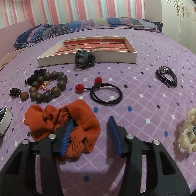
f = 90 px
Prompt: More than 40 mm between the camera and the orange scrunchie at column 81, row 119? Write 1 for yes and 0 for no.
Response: 1

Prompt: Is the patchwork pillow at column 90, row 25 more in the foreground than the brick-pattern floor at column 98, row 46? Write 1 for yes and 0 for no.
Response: 0

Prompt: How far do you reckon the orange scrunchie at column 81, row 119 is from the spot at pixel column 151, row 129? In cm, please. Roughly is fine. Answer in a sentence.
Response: The 3D distance between the orange scrunchie at column 81, row 119 and the spot at pixel column 151, row 129 comes to 10 cm.

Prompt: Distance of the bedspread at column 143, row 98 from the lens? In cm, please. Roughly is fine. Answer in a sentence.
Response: Along the camera's viewing axis, the bedspread at column 143, row 98 is 15 cm out.

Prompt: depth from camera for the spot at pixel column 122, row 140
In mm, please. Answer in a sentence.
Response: Seen from the camera, the spot at pixel column 122, row 140 lies at a depth of 76 mm.

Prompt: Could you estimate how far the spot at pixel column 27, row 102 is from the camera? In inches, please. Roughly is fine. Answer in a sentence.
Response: The camera is separated from the spot at pixel column 27, row 102 by 6 in.

